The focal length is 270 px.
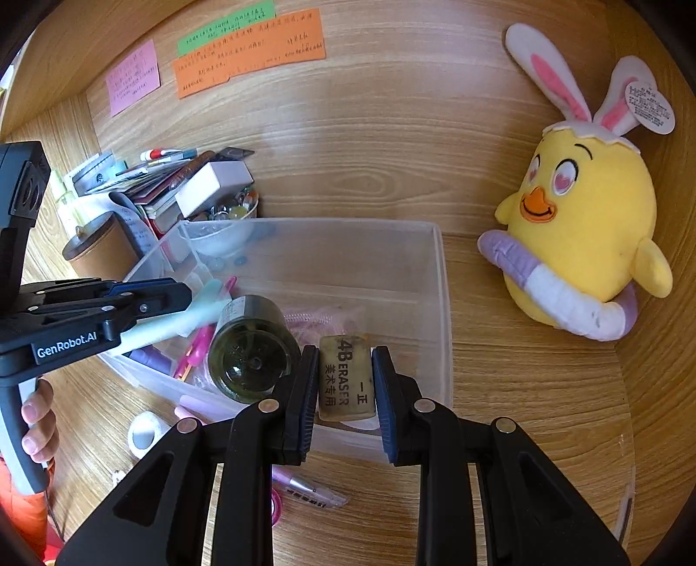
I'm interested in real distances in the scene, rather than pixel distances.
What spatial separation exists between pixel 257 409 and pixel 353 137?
0.275 metres

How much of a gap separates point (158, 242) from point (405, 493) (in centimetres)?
29.7

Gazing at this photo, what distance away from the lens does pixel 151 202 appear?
0.249 m

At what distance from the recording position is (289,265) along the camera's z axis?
0.254 metres

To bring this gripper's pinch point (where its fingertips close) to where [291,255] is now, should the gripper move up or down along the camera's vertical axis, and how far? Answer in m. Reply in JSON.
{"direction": "up", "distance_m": 0.067}

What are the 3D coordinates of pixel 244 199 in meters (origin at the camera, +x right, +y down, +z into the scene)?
(-0.114, -0.105, 0.288)

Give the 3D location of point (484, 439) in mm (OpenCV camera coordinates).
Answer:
(42, 44, 62)

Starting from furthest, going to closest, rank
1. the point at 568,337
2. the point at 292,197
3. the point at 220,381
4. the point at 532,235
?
the point at 292,197 → the point at 568,337 → the point at 532,235 → the point at 220,381

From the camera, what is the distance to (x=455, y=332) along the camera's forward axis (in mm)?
209

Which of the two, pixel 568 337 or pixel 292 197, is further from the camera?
pixel 292 197

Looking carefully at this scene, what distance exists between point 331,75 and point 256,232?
180mm

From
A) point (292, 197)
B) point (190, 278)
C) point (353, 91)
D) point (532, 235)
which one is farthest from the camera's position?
point (292, 197)

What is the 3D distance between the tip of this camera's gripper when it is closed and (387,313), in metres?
0.111

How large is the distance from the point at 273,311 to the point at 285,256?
0.415 ft

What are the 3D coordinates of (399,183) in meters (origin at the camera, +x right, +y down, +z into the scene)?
(0.065, -0.119, 0.282)

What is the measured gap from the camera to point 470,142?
226mm

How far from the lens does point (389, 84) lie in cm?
20.7

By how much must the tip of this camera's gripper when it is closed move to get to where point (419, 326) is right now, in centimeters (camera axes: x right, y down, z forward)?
(6.3, -0.5, 8.8)

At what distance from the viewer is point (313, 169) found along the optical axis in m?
0.294

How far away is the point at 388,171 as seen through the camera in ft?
0.905

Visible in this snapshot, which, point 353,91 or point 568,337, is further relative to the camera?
point 353,91

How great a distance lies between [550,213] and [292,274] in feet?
0.765

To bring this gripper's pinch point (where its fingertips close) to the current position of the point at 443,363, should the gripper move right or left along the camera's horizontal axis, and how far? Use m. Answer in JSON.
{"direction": "right", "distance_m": 0.045}

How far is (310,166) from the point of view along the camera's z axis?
0.291m

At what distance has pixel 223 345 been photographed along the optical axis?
110 millimetres

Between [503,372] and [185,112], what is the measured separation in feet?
1.513
